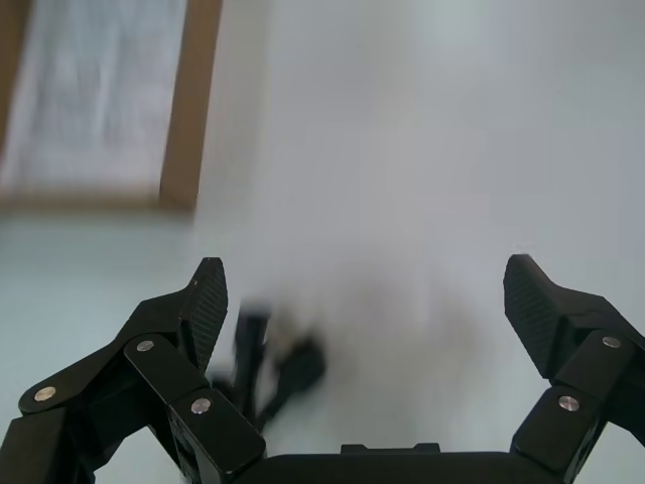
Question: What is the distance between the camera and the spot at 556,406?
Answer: Close to 8.2 centimetres.

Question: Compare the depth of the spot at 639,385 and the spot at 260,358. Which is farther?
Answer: The spot at 260,358, by depth.

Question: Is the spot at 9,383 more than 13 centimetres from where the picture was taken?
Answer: yes

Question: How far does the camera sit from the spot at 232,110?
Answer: The camera is 32.5 centimetres from the spot at 232,110.

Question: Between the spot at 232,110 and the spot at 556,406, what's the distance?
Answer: Estimated: 29.6 centimetres.

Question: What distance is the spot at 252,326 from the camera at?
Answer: It's 28.8 centimetres away.

